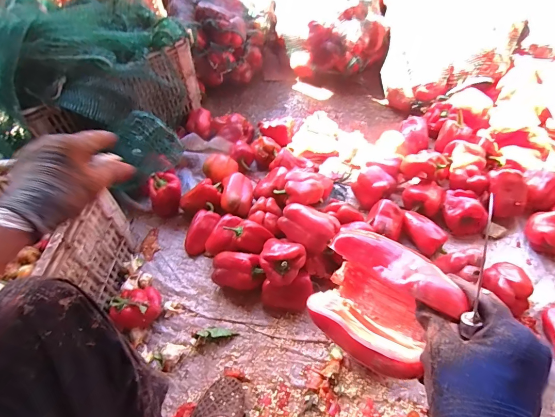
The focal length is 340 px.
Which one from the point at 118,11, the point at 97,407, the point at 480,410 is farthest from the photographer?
the point at 118,11

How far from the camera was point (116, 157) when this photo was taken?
0.416 m

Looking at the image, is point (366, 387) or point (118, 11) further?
point (118, 11)

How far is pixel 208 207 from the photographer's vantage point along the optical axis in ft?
2.926

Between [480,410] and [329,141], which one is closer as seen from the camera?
[480,410]

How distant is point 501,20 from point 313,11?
0.616m

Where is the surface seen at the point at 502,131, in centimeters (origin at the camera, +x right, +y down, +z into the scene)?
(64.4, -22.1, 98.0)

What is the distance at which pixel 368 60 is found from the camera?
1.205m

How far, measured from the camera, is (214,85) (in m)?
1.249

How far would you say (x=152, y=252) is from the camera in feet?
2.918

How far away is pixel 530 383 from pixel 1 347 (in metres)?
0.421

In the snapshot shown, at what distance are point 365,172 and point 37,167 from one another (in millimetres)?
743

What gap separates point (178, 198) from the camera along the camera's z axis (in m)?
0.924

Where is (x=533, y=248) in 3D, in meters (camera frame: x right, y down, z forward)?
(0.592, 0.093, 0.794)

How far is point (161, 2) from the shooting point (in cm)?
139.3

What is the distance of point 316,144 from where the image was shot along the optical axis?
3.403 ft

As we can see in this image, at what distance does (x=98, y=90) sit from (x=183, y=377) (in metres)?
0.727

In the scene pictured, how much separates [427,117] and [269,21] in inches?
26.45

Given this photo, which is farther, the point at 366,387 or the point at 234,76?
the point at 234,76

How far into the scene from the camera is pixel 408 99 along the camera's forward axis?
1128 mm

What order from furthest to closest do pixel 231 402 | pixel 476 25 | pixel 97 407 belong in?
1. pixel 476 25
2. pixel 231 402
3. pixel 97 407

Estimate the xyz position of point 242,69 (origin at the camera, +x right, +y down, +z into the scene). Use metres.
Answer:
(-0.129, -0.506, 1.251)

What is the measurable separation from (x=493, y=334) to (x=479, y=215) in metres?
0.691
